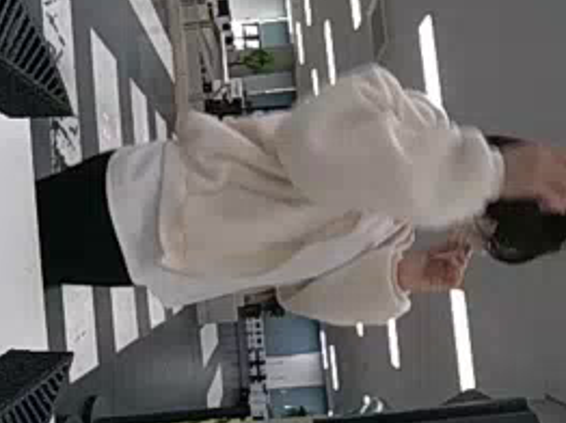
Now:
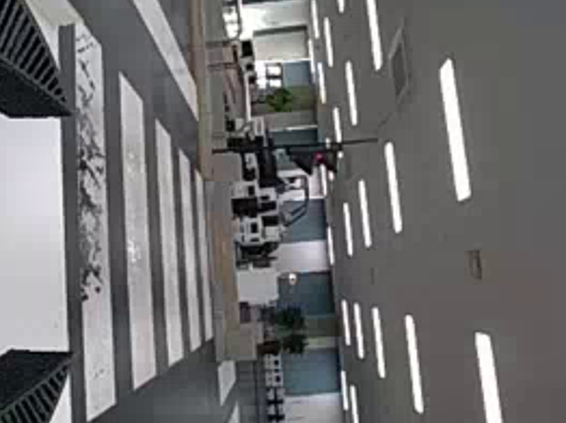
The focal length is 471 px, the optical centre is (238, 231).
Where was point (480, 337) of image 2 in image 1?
[455, 294]
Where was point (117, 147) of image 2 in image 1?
[91, 106]
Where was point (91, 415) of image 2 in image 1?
[74, 376]
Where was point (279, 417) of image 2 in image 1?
[261, 377]
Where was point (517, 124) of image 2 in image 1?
[495, 80]
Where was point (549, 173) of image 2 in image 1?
[525, 129]
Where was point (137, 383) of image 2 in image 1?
[119, 345]
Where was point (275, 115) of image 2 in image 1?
[253, 77]
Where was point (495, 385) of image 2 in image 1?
[469, 338]
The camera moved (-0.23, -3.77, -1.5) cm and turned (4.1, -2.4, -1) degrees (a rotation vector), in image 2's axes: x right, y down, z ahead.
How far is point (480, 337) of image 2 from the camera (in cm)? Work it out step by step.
Match in image 1: (455, 294)
Lens distortion: small
Without the rotation = (455, 294) rotated by (-4.1, 2.4, 1) degrees = (481, 334)
Parallax in y = 334 - 337 = -3 px, too small to triangulate
Depth ~ 394.5 cm
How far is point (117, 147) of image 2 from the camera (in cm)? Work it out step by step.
Match in image 1: (91, 106)
Lens distortion: small
Without the rotation = (91, 106) rotated by (-4.1, 2.4, 1) degrees = (116, 140)
Parallax in y = 140 - 147 = -7 px, too small to triangulate
Depth ~ 321.4 cm
